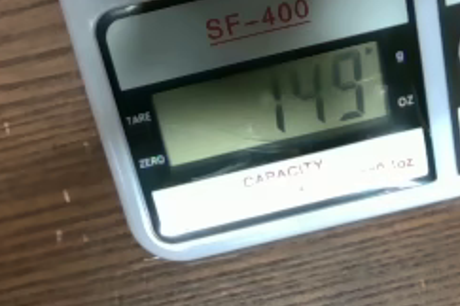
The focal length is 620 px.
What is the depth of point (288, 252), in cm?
16.6
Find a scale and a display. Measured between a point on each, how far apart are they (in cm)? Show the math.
Scale: pixel (377, 44), depth ~ 13.7 cm
Display: pixel (305, 97), depth ~ 13.9 cm
Gap in the image plane ~ 2.0 cm
Depth gap = 13.9 - 13.7 = 0.2 cm
Distance = sqrt(gap in the image plane**2 + depth gap**2) = sqrt(2.0**2 + 0.2**2) = 2.0 cm
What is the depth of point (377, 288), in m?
0.169
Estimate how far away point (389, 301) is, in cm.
17.0
